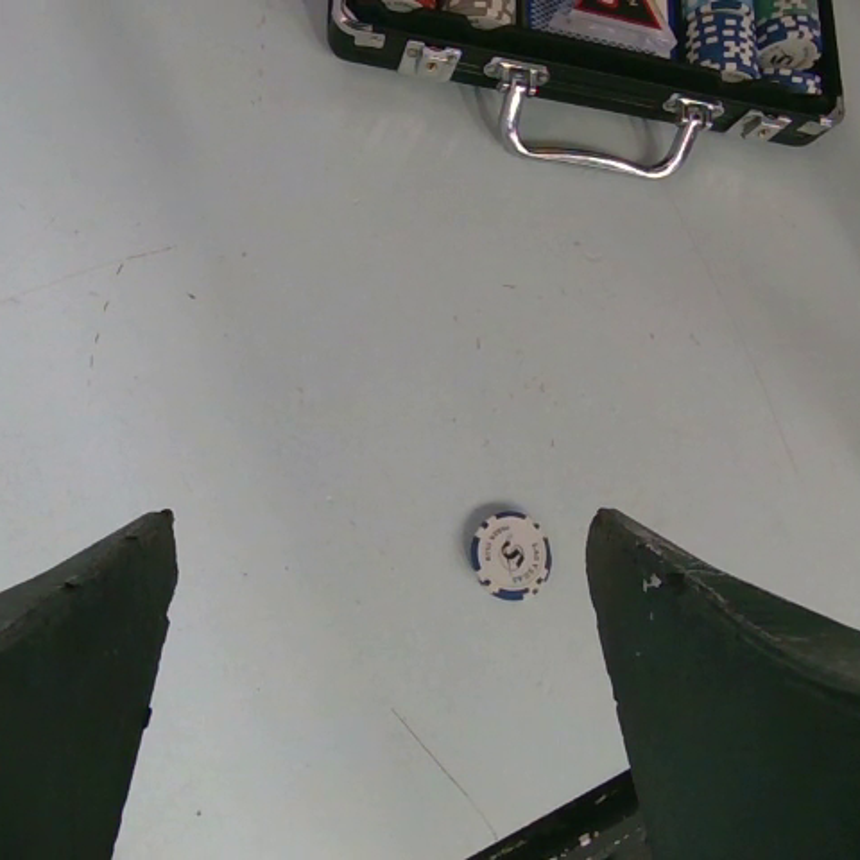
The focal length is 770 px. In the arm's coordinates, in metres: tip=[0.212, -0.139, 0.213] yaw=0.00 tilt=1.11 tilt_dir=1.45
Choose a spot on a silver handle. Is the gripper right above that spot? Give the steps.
Silver handle: pixel (599, 158)
Going straight down, the gripper lands at: (278, 575)
Gap right in the image ≈ 0.168 m
Gap up in the image ≈ 0.225 m
Image right, in the arm's axes = (cos(yaw), sin(yaw)) = (cos(0.00), sin(0.00)) = (1.000, 0.000)
Image up, in the arm's axes = (-sin(yaw), cos(yaw)) = (0.000, 1.000)
Move = gap right · image right + gap up · image up = 0.168 · (1.000, 0.000) + 0.225 · (0.000, 1.000) = (0.168, 0.225) m
New position = tip + move = (0.212, -0.139) + (0.168, 0.225) = (0.380, 0.086) m
Distance to move = √(0.168² + 0.225²) = 0.281 m
Lined up (within 0.02 m)? 0.281 ≥ 0.02, so no
